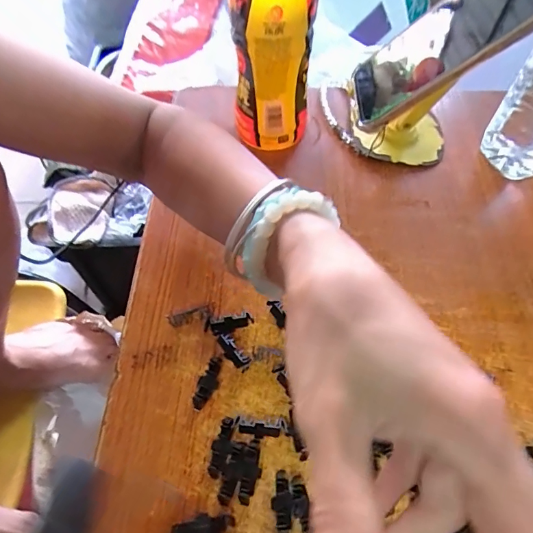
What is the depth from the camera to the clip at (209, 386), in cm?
28.6
